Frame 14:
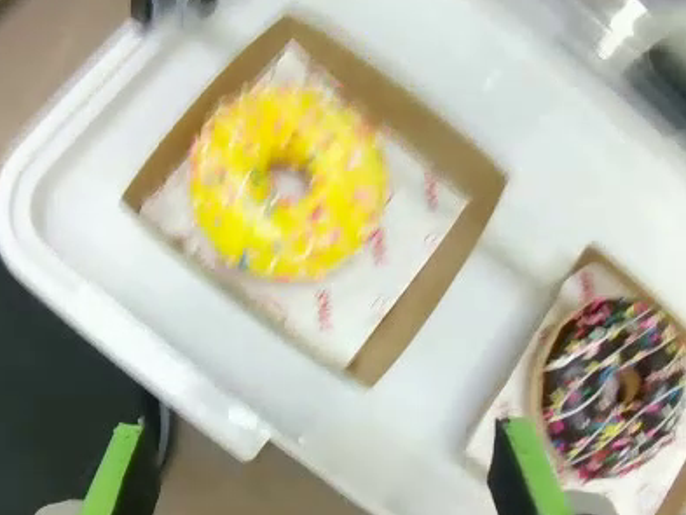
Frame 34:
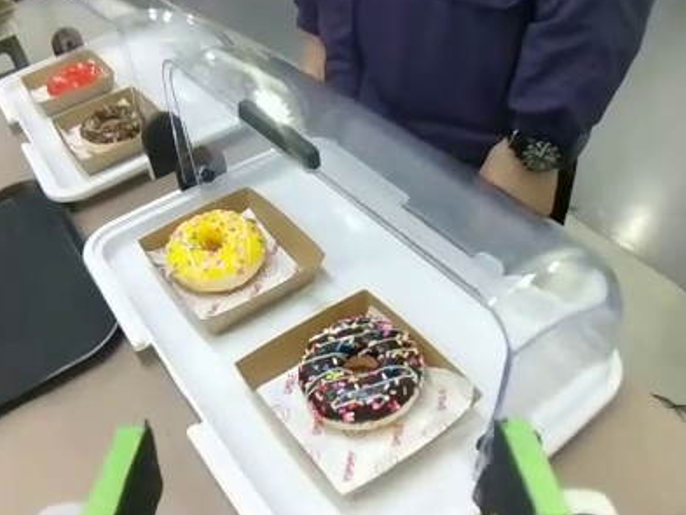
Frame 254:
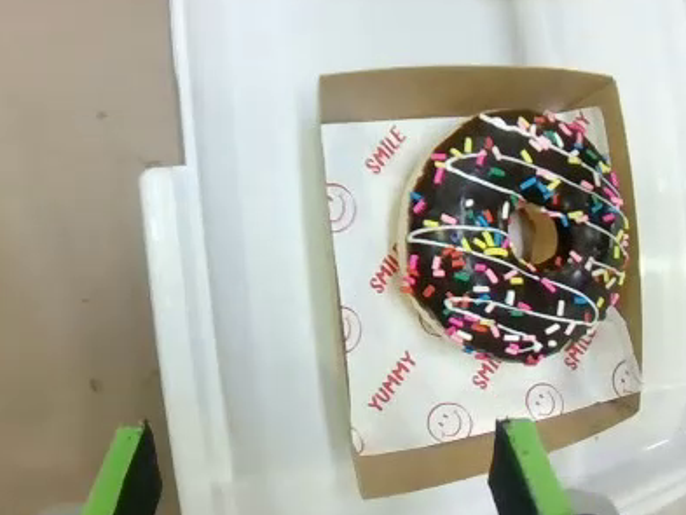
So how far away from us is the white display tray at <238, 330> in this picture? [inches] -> 8.0 in.
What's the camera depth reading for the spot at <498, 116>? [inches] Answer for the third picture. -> 8.1 in.
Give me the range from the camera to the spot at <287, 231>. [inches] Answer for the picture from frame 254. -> 8.2 in.
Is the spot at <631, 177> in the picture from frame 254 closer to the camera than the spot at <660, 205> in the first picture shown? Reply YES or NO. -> YES.
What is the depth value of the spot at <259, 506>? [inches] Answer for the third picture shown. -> 8.1 in.
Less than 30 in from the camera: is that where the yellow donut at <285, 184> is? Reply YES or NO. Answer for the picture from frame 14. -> YES.
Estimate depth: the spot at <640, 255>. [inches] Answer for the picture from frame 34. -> 64.4 in.
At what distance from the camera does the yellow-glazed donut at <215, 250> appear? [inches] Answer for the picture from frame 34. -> 22.8 in.
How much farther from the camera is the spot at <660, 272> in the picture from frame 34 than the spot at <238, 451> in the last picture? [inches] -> 54.2 in.
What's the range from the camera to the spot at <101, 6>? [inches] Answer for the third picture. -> 8.0 in.
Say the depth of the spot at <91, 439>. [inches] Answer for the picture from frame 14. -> 11.3 in.
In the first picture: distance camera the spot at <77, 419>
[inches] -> 11.3 in.
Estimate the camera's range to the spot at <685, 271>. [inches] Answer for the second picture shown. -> 61.6 in.
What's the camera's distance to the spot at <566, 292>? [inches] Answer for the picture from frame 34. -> 12.7 in.
